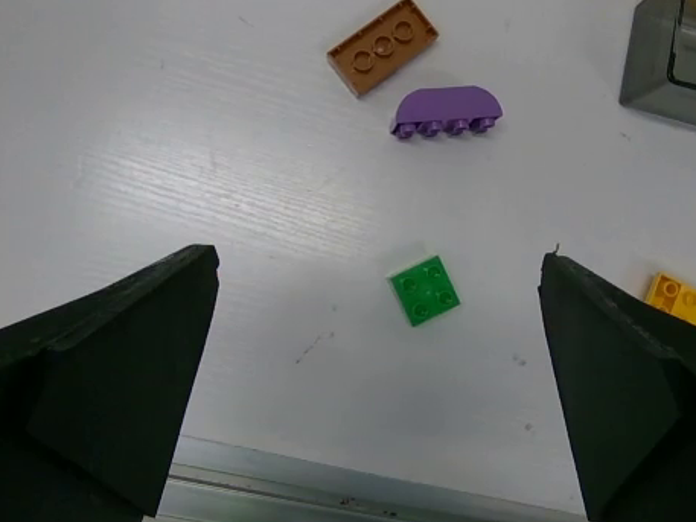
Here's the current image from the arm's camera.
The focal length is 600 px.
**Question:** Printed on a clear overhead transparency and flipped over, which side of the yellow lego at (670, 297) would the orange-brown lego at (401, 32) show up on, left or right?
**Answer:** Right.

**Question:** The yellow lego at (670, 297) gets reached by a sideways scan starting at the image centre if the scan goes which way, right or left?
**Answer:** Right.

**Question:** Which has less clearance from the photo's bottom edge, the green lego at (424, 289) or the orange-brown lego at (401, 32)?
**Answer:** The green lego.

